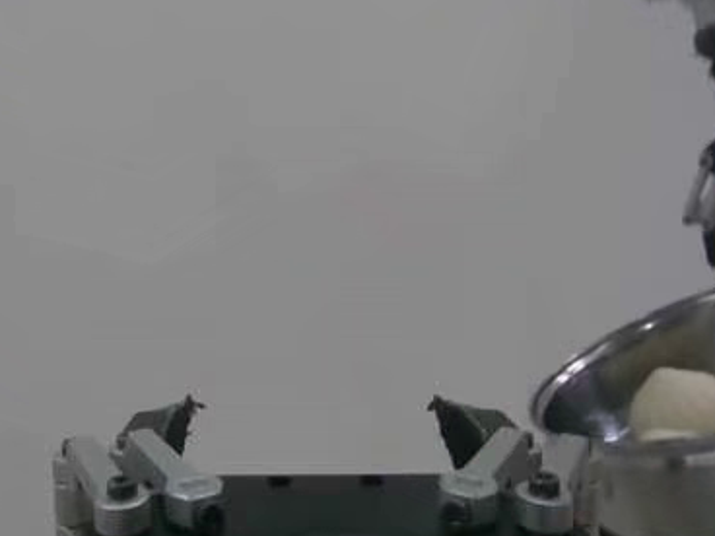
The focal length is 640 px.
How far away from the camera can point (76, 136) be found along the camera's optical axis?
2.149 ft

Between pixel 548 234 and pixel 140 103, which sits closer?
pixel 140 103

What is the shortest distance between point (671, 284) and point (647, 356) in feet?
0.86

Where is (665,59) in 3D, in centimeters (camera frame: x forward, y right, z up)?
(80.0, 36.1, 24.7)

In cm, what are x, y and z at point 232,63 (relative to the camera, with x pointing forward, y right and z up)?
(69.2, -13.9, 22.6)

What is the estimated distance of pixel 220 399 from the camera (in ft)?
2.22

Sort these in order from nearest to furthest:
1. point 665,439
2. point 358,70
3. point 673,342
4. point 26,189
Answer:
1. point 665,439
2. point 673,342
3. point 26,189
4. point 358,70

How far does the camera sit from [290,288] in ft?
2.28

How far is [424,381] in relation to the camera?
721 millimetres

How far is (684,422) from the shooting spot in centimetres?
48.1

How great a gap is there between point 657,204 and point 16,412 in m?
0.76

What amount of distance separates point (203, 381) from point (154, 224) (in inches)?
6.98

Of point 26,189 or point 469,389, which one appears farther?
point 469,389

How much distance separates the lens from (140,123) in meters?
0.67

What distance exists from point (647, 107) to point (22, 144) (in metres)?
0.71

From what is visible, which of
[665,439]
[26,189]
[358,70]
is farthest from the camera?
[358,70]

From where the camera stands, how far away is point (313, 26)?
2.335 feet

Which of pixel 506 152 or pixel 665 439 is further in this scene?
pixel 506 152

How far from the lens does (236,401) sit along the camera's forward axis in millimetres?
680

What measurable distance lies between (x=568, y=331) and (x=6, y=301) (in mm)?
619

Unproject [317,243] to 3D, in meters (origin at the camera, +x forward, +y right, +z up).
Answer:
(0.703, -0.046, 0.027)

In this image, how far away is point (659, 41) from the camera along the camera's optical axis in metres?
0.80

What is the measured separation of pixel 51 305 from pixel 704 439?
0.58 metres
